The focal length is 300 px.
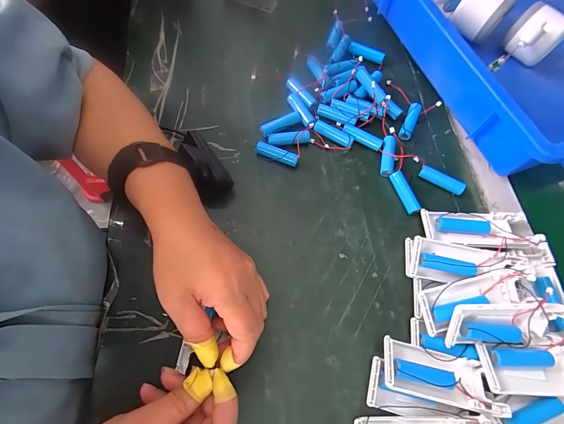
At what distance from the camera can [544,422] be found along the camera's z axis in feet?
0.813

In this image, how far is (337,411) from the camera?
25.9 cm

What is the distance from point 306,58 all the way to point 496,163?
0.263 meters

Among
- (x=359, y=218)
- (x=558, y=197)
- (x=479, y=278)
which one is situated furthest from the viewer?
(x=558, y=197)

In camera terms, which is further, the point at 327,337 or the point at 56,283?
the point at 327,337

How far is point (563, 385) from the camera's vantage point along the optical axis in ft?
0.837

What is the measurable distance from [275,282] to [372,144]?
0.644 feet

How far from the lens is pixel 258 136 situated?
0.361 meters

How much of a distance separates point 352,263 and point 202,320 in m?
0.158

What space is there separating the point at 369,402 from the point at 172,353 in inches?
6.96

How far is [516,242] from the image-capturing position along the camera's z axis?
0.302 metres

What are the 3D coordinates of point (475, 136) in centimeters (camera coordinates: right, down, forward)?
(22.4, -8.7, 34.9)

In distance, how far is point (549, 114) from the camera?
14.90 inches

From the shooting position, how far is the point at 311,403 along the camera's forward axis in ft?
0.858

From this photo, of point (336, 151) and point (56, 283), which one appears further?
point (336, 151)

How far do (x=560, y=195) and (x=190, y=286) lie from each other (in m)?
0.720

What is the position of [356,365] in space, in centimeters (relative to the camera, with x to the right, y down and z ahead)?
(6.8, 14.0, 27.4)

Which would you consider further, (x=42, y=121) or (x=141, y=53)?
(x=141, y=53)

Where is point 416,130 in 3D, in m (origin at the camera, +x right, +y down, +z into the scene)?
(0.168, -0.102, 0.377)

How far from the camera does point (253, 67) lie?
0.384 metres

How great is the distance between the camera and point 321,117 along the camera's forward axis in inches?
14.62

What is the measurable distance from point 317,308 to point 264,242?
0.084m

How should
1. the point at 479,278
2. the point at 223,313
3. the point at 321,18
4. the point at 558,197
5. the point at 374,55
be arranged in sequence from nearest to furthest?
the point at 223,313 < the point at 479,278 < the point at 374,55 < the point at 321,18 < the point at 558,197
